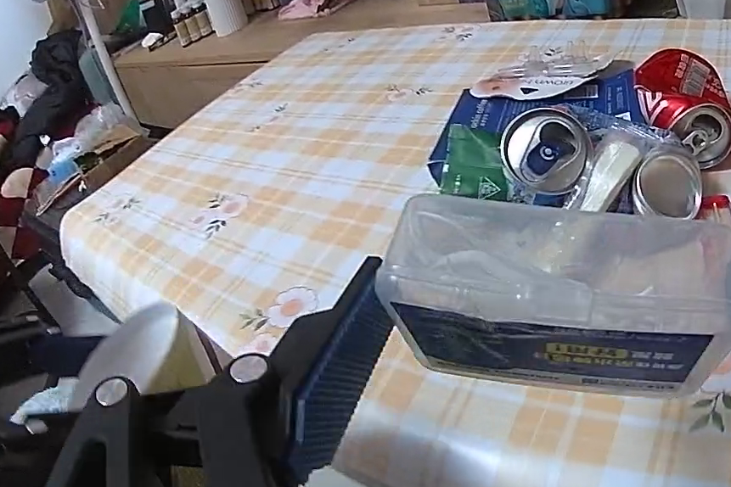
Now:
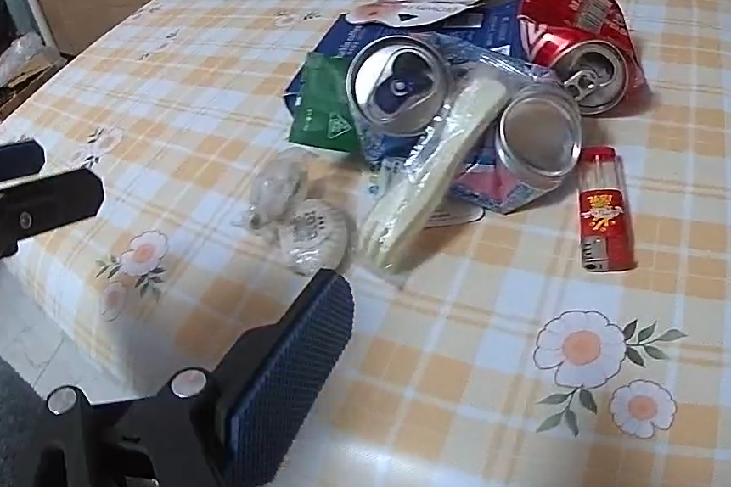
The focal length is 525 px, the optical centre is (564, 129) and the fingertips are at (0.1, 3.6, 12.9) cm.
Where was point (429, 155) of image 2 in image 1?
[577, 209]
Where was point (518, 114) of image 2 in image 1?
[650, 170]
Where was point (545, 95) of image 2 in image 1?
[671, 154]
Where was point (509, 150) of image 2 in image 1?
[645, 202]
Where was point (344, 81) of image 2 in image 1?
[494, 149]
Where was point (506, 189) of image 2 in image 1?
[641, 236]
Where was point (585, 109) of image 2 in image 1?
[701, 164]
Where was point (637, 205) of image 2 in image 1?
out of view
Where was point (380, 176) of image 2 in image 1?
[526, 232]
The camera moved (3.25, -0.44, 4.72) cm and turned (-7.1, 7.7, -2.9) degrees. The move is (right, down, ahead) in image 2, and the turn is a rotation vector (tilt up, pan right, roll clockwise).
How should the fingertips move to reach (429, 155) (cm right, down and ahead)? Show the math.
Match in image 1: (577, 209)
Lens distortion: small
With the camera's turn undone = (577, 209) rotated by (7.1, -7.7, 2.9) degrees = (504, 142)
Parallax in x = 504 - 429 = 75 px
Pixels from centre = 504 - 564 = -60 px
Depth = (focal length * move right - pixels from centre * move ahead) / parallax = (525 * 3.25 - (-60) * 4.72) / 75 = (1706.25 - (-283.2)) / 75 = 1989.45 / 75 = 26.5 cm
Right of the camera ~ -7.0 cm
Down from the camera ~ 1.4 cm
Offset = (right, down, depth) - fingertips = (-7.0, 1.4, 26.5) - (0.1, 3.6, 12.9) = (-7.1, -2.2, 13.6) cm
Between the fingers? no
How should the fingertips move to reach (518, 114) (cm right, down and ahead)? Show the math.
Match in image 1: (650, 170)
Lens distortion: small
With the camera's turn undone = (650, 170) rotated by (7.1, -7.7, 2.9) degrees = (578, 107)
Parallax in x = 578 - 518 = 60 px
Pixels from centre = 578 - 564 = 14 px
Depth = (focal length * move right - pixels from centre * move ahead) / parallax = (525 * 3.25 - 14 * 4.72) / 60 = (1706.25 - 66.08) / 60 = 1640.17 / 60 = 27.3 cm
Right of the camera = (x - centre x) * depth / focal length = (518 - 564) * 27.3 / 525 = -2.4 cm
Down from the camera = (y - centre y) * depth / focal length = (114 - 129) * 27.3 / 525 = -0.8 cm
Offset = (right, down, depth) - fingertips = (-2.4, -0.8, 27.3) - (0.1, 3.6, 12.9) = (-2.5, -4.4, 14.4) cm
Between the fingers? no
